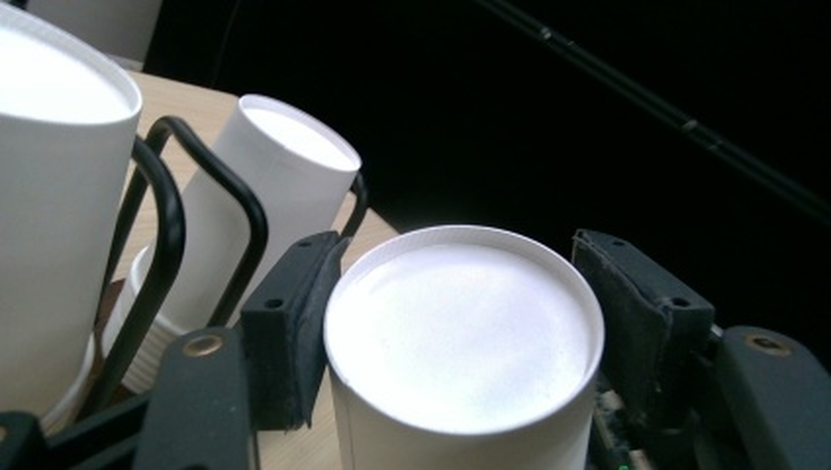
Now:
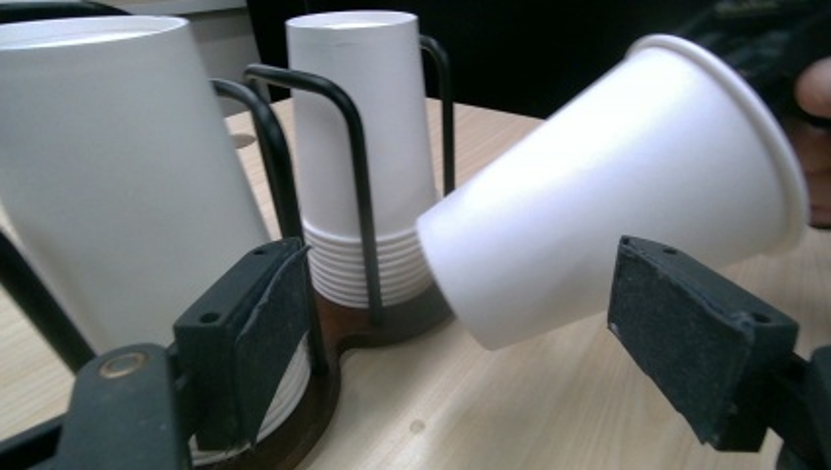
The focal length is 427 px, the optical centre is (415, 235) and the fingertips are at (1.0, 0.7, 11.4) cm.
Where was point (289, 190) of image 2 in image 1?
[161, 291]
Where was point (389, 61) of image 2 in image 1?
[315, 196]
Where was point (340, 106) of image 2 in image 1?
[250, 218]
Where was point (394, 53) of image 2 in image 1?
[324, 192]
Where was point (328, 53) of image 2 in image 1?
[266, 164]
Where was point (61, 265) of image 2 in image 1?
out of view
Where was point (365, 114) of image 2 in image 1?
[272, 235]
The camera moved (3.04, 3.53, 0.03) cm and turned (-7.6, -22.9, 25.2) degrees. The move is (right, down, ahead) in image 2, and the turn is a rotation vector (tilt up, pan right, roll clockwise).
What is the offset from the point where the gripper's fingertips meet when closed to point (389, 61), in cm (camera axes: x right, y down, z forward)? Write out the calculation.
In image 1: (315, 196)
Lens distortion: small
With the camera's turn undone = (315, 196) rotated by (7.6, 22.9, -25.2) degrees = (463, 150)
Parallax in y = 150 - 61 = 89 px
Pixels from centre = 150 - 235 = -85 px
Depth = (focal length × move down - pixels from centre × move ahead) / parallax = (427 × 3.53 - (-85) × 0.03) / 89 = (1507.31 - (-2.55)) / 89 = 1509.86 / 89 = 17.0 cm
Right of the camera = (x - centre x) × depth / focal length = (389 - 415) × 17.0 / 427 = -1.0 cm
Down from the camera = (y - centre y) × depth / focal length = (61 - 235) × 17.0 / 427 = -6.9 cm
Offset = (right, down, depth) - fingertips = (-1.0, -6.9, 17.0) - (1.0, 0.7, 11.4) = (-2.0, -7.6, 5.6) cm
Would closing now pinch that exact spot? no
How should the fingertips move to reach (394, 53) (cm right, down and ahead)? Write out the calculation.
In image 1: (324, 192)
Lens distortion: small
With the camera's turn undone = (324, 192) rotated by (7.6, 22.9, -25.2) degrees = (469, 142)
Parallax in y = 142 - 53 = 89 px
Pixels from centre = 142 - 235 = -93 px
Depth = (focal length × move down - pixels from centre × move ahead) / parallax = (427 × 3.53 - (-93) × 0.03) / 89 = (1507.31 - (-2.79)) / 89 = 1510.1 / 89 = 17.0 cm
Right of the camera = (x - centre x) × depth / focal length = (394 - 415) × 17.0 / 427 = -0.8 cm
Down from the camera = (y - centre y) × depth / focal length = (53 - 235) × 17.0 / 427 = -7.2 cm
Offset = (right, down, depth) - fingertips = (-0.8, -7.2, 17.0) - (1.0, 0.7, 11.4) = (-1.8, -7.9, 5.6) cm
Would closing now pinch that exact spot? no
